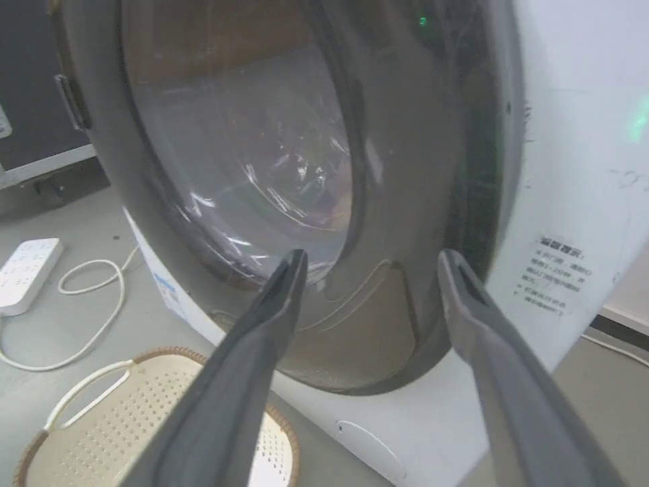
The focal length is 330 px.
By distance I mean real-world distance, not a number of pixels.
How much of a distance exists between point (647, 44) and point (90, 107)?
0.48 metres

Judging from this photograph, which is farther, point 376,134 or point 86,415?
point 86,415

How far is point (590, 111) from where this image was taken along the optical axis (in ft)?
0.42

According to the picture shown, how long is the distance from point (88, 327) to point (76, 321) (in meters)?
0.04

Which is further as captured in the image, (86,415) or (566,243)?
(86,415)

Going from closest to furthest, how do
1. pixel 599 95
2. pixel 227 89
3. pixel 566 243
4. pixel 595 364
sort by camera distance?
pixel 599 95
pixel 566 243
pixel 227 89
pixel 595 364

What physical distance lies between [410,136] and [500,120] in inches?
1.49

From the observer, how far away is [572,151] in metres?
0.14

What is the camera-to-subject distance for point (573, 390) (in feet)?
1.92

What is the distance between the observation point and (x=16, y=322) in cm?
74.7

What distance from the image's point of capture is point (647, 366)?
23.90 inches

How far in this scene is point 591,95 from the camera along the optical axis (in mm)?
125

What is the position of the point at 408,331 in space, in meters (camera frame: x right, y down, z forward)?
(0.052, 0.055, 0.201)

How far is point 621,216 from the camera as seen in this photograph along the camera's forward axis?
5.36 inches

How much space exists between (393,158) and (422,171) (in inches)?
0.63

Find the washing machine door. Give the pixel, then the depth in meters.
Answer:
(407, 170), 0.153 meters

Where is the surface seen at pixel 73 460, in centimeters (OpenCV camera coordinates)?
(-32.7, 28.4, 45.3)

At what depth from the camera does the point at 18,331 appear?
28.77 inches
